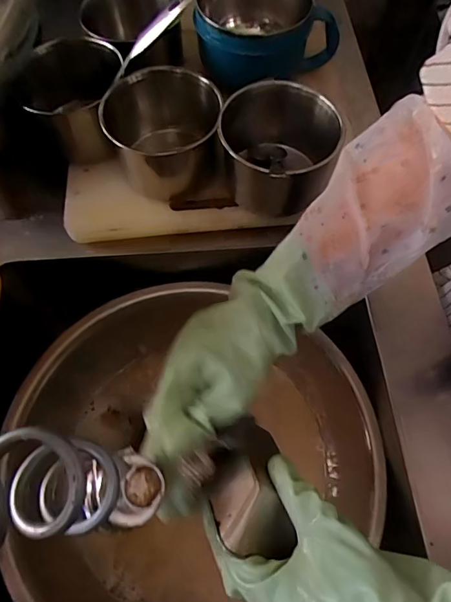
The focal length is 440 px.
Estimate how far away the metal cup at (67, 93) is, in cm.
51.0
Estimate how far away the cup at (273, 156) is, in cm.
47.5
